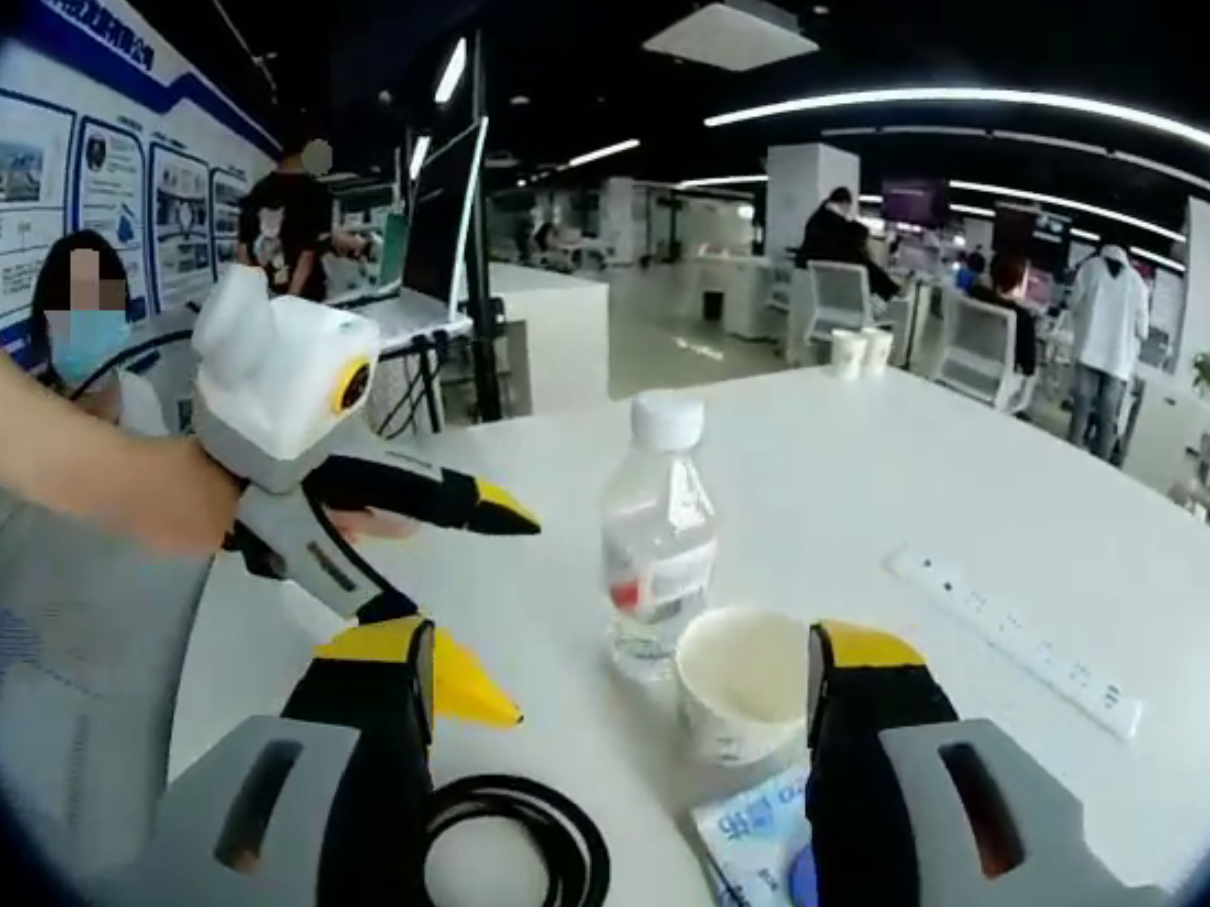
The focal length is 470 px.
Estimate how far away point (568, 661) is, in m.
0.267
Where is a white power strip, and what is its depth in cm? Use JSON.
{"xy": [929, 571], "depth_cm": 32.0}
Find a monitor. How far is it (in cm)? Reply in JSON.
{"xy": [441, 219], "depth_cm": 54.0}
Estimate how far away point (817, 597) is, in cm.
31.1
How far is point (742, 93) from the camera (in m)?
3.811
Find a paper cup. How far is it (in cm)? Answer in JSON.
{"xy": [742, 663], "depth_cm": 20.4}
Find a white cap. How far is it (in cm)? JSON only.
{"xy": [669, 421], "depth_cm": 19.5}
